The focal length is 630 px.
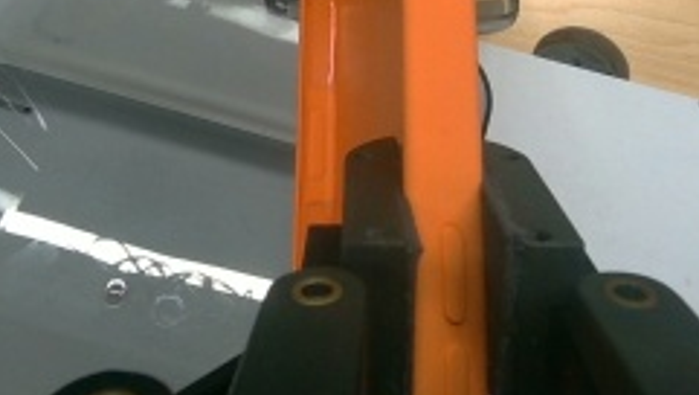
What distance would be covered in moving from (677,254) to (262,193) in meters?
0.173

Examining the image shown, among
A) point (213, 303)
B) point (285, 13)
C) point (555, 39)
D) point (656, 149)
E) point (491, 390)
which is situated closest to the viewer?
point (491, 390)

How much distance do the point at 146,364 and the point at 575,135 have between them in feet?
0.660

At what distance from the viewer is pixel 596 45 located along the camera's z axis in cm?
31.9

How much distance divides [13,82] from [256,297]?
0.150 metres

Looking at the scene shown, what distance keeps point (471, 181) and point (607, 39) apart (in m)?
0.271

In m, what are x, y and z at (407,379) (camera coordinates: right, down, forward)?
(0.008, 0.023, 0.082)

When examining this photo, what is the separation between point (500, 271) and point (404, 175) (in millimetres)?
21

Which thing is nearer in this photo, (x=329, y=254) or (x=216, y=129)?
(x=329, y=254)

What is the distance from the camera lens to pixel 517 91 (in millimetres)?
285

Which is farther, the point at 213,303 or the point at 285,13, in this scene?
the point at 213,303

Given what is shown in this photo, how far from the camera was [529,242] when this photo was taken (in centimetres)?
7.5

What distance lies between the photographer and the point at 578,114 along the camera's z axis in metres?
0.281

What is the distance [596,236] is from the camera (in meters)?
0.259

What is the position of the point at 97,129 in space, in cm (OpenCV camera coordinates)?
(-10.9, -3.0, 27.5)

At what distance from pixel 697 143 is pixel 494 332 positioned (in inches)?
9.46

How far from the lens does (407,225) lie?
8.4cm

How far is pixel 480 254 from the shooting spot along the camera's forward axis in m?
0.089

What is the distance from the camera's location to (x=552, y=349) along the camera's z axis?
0.256ft

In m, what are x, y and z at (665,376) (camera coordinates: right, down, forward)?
(0.029, 0.016, 0.058)

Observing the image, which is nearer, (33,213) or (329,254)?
(329,254)

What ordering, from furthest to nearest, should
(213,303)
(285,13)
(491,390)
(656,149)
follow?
(656,149), (213,303), (285,13), (491,390)

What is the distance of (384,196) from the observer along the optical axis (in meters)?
0.091
